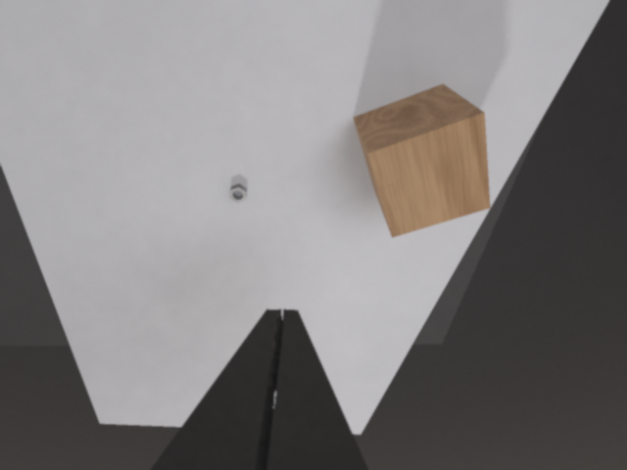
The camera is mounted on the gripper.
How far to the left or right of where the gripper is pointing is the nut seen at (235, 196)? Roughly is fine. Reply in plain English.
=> My estimate is 4 centimetres left.
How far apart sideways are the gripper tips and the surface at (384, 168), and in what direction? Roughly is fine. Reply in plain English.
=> 4 centimetres right, roughly.
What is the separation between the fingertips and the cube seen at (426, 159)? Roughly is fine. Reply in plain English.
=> It measures 9 centimetres.
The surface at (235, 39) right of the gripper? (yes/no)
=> no
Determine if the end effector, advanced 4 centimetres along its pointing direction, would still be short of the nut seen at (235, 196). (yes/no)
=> yes
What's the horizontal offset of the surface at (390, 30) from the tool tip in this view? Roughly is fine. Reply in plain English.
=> Maybe 5 centimetres right.
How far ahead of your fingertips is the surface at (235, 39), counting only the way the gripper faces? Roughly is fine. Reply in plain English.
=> About 10 centimetres.
